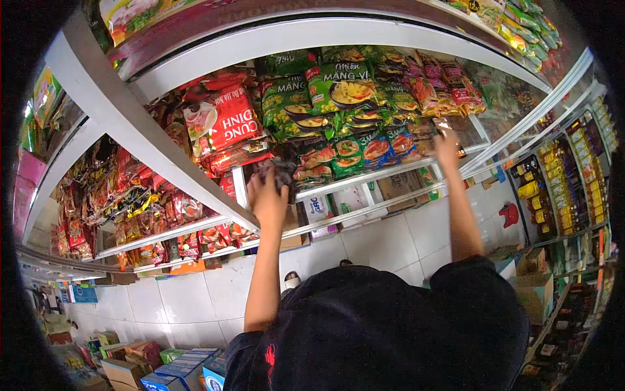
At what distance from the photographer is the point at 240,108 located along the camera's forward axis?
1.088ft

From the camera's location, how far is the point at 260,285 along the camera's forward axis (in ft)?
1.135

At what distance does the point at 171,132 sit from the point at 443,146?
23.54 inches

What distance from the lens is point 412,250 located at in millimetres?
1258

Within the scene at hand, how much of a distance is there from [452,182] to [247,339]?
505 mm

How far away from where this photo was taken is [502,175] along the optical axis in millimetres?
1271

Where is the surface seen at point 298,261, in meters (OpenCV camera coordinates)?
(-0.140, 0.442, 1.339)

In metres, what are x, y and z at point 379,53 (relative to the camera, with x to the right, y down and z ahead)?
(0.143, -0.339, 0.366)

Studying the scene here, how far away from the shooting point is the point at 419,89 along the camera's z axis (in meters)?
0.441

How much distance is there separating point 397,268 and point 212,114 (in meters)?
1.353

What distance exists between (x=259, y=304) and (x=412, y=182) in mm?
1012

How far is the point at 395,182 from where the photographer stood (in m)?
1.034

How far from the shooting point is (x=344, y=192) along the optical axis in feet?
3.331

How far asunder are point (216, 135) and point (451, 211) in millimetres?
503

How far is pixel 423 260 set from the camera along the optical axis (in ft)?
4.115

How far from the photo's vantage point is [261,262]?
0.364 meters

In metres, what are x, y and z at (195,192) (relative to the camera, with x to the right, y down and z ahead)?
(-0.151, -0.006, 0.212)
